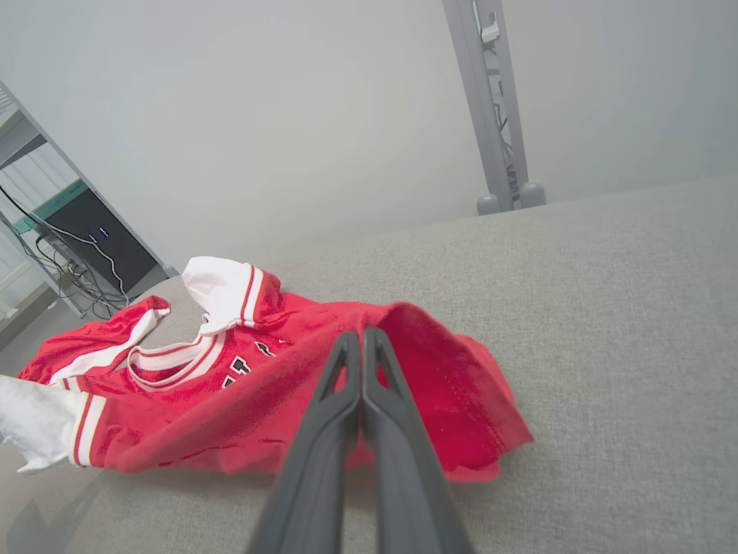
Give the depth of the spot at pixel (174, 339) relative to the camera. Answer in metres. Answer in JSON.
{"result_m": 0.479}

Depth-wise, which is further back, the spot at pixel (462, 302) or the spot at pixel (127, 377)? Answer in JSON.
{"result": "spot at pixel (127, 377)"}

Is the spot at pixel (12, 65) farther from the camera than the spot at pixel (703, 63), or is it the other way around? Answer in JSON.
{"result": "spot at pixel (12, 65)"}

